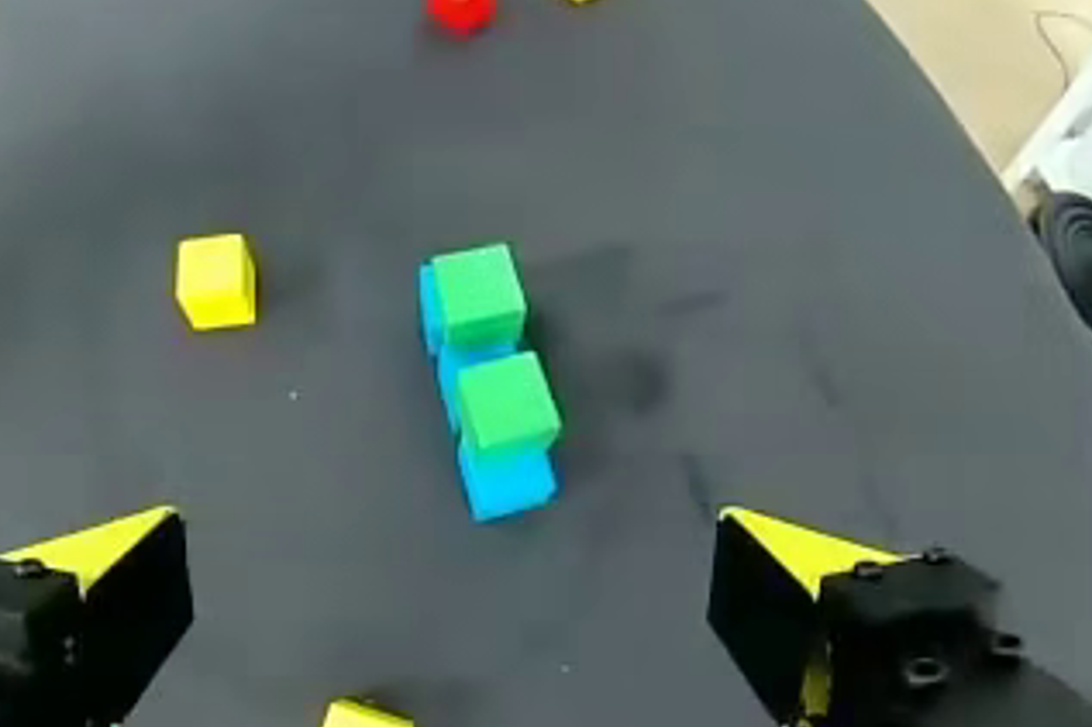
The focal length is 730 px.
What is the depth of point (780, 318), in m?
0.338
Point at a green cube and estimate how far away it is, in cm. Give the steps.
Location: (504, 401)
Endpoints: (459, 413), (554, 397)
Size in pixels = √((554 − 459)² + (413 − 397)²) = 96 px
Real size ≈ 3.4 cm
Distance = focal length × real size ÷ size in pixels = 730 × 3.4 ÷ 96 = 25.9 cm
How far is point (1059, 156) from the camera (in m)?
1.209
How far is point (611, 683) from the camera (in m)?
0.249
